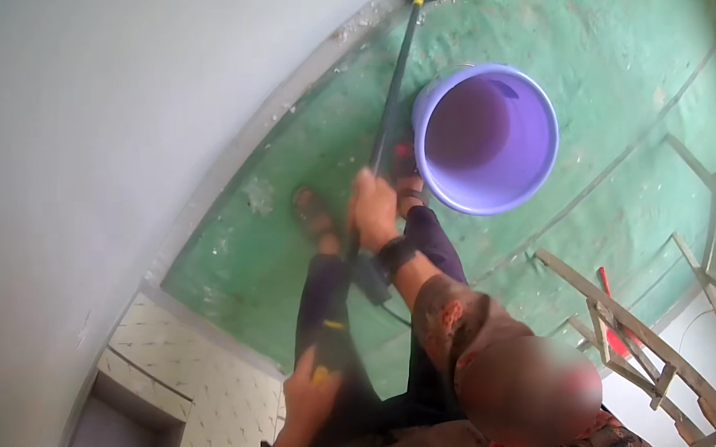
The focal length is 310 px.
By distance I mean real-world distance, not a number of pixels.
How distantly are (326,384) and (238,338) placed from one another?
1.149 metres

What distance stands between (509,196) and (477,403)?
0.589 metres

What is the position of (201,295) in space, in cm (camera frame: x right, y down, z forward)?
(-68.0, 30.8, 119.5)

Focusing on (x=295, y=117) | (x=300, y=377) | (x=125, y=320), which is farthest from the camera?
(x=125, y=320)

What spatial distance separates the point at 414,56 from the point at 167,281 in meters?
1.264

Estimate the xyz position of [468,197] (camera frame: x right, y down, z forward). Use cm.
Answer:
(29.9, -7.2, 80.1)

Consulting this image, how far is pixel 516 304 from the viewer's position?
49.77 inches

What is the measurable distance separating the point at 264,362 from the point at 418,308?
1270mm

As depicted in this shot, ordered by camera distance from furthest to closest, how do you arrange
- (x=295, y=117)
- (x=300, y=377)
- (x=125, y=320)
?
(x=125, y=320)
(x=295, y=117)
(x=300, y=377)

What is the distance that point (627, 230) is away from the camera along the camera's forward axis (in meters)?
1.021

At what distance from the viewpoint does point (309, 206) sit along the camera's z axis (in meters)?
0.944

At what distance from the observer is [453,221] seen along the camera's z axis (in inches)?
39.51

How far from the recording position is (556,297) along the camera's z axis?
1.254m

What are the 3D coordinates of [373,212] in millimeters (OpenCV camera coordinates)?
(21, -15, 421)

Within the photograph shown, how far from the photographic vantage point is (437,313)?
0.333 metres

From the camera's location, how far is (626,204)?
952 mm

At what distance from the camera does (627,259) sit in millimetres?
1098

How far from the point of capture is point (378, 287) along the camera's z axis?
39.6cm

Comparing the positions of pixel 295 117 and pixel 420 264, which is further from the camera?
pixel 295 117

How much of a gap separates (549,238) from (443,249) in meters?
0.742

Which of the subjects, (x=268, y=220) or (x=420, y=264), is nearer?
(x=420, y=264)

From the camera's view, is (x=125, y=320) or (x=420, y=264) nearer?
(x=420, y=264)

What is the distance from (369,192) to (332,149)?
472 mm
